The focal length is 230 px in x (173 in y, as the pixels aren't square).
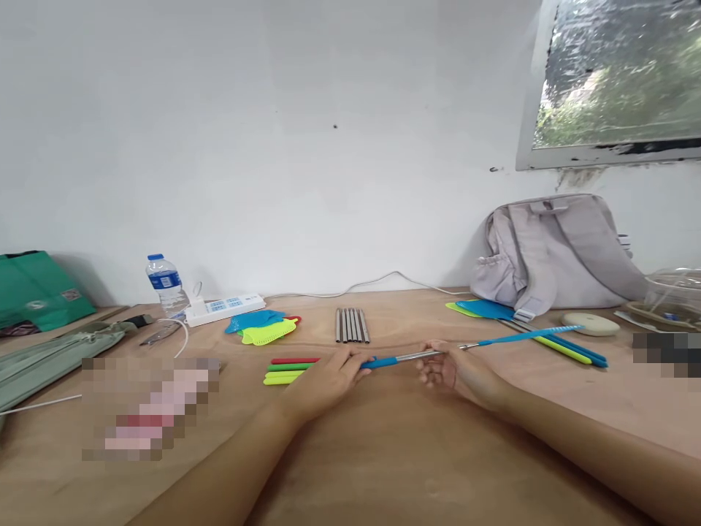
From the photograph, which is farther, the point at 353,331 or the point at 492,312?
the point at 492,312

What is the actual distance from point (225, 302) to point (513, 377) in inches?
26.18

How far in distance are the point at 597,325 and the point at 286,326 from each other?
622mm

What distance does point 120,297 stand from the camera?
72.2 cm

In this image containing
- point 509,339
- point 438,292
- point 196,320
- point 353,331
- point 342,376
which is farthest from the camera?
point 438,292

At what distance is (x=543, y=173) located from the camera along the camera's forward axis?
2.215ft

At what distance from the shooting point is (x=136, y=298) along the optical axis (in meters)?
0.738

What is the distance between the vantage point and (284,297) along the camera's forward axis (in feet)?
2.387

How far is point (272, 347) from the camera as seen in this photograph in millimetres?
454

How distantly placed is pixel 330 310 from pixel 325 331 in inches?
4.53

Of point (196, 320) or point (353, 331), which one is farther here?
point (196, 320)

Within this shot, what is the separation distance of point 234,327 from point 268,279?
23.4 centimetres

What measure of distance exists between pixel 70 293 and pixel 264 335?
26.52 inches

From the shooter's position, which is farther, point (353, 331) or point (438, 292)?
point (438, 292)

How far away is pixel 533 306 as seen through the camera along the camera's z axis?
52.0cm

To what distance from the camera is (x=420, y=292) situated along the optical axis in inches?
28.93

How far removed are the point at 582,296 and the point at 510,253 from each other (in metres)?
0.202

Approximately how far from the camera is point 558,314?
21.41 inches

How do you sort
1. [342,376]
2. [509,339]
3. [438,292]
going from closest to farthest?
[342,376] < [509,339] < [438,292]

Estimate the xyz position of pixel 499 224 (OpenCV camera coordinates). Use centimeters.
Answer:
(39.8, -13.5, 65.7)

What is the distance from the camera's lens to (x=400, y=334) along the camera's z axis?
49.5 centimetres

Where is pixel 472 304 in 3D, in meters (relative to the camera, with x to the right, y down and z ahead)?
(0.309, 0.142, 0.615)

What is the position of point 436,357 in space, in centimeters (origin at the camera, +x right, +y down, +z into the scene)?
(12.6, 18.6, 35.2)
